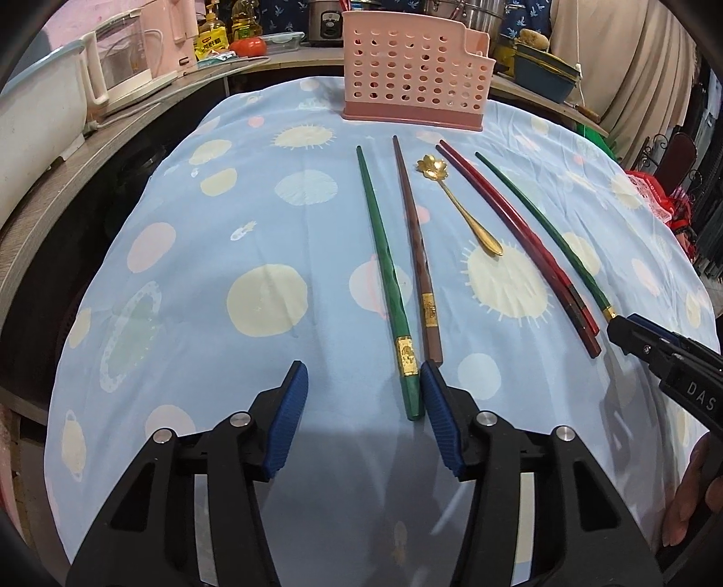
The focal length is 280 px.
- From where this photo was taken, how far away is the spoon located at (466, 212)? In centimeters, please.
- I'd estimate 19.1 cm.
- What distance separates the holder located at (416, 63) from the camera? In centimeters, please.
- I'd say 23.1 cm.
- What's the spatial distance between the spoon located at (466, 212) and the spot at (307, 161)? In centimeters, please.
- Close to 14.1 cm.
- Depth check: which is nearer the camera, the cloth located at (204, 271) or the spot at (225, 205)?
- That's the cloth located at (204, 271).
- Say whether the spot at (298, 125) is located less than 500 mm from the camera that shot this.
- yes
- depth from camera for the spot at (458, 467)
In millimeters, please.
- About 63 mm from the camera.
